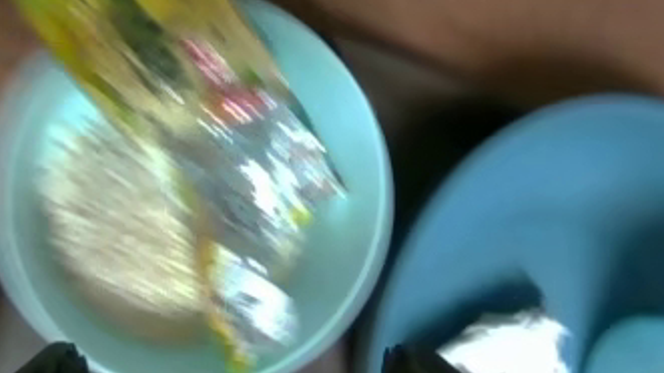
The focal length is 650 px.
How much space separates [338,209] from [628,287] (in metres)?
0.150

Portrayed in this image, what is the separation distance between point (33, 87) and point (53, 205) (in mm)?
46

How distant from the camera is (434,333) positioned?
0.269 m

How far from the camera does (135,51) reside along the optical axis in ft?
0.578

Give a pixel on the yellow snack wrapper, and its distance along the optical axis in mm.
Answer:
[165, 45], 179 mm

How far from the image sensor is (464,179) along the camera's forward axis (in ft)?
0.745

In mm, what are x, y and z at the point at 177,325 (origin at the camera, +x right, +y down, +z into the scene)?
(-51, 45, 209)

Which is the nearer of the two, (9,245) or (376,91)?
(9,245)

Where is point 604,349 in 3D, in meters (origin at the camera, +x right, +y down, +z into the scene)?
(0.109, 0.066, 0.290)

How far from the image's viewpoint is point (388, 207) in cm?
21.2

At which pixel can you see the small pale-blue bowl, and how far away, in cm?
(342, 217), 22.4 cm

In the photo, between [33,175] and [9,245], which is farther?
[33,175]

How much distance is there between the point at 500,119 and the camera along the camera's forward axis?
286 mm

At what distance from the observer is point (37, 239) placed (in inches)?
7.52

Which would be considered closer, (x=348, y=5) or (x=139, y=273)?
(x=139, y=273)

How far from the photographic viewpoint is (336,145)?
222 millimetres

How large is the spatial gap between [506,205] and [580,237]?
0.042 meters

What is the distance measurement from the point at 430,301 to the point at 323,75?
0.109 m

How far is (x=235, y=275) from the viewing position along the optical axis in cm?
18.7
